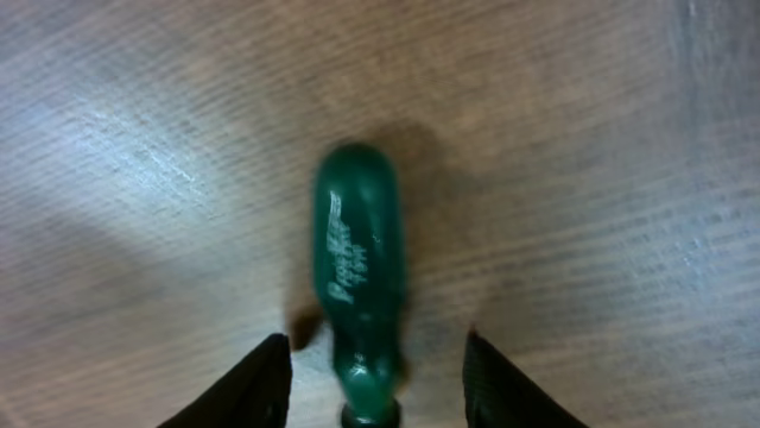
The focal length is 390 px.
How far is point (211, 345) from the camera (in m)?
0.105
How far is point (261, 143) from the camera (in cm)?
8.5
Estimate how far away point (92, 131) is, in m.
0.087
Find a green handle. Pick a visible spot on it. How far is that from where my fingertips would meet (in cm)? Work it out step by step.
Where the fingertips would meet: pixel (375, 354), depth ≈ 9.5 cm
Green handle: pixel (360, 272), depth ≈ 7.5 cm
Ahead = object depth - fingertip depth = 7.5 - 9.5 = -2.0 cm
Right of the fingertips ≈ -0.3 cm
Down from the fingertips ≈ -2.3 cm
Distance = √(ahead² + right² + down²) = √((-2.0)² + (-0.3)² + (-2.3)²) = 3.1 cm
